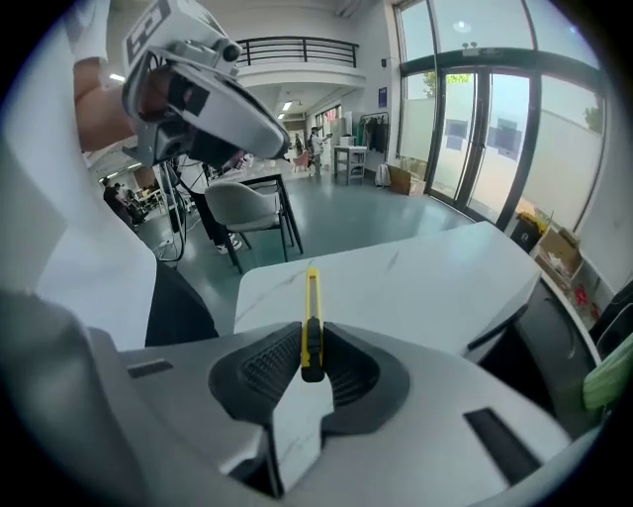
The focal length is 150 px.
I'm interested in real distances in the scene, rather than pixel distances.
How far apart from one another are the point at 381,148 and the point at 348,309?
3806 mm

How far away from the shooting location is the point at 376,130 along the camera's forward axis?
2.681 m

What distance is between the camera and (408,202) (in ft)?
7.555

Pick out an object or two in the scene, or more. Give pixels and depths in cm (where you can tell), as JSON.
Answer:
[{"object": "white marble table", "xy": [425, 277], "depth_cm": 20.2}, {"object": "slim yellow utility knife", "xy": [311, 317]}]

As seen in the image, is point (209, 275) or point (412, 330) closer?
point (412, 330)

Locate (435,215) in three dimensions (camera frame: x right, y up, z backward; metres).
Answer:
(1.869, 0.542, -1.934)

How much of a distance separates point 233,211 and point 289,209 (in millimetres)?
462

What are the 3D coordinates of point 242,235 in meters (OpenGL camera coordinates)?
(-0.738, 0.149, -1.402)

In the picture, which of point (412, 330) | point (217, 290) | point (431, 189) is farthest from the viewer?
point (431, 189)

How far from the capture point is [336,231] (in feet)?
5.787

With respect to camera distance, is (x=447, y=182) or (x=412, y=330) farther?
(x=447, y=182)

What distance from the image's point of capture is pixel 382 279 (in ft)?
0.683

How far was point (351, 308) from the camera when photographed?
0.582 feet

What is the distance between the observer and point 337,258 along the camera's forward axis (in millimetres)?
247

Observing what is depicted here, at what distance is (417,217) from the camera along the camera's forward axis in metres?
1.905

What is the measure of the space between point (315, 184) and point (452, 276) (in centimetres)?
343.6

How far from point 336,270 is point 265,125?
7.84 inches

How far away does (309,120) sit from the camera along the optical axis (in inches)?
185.21
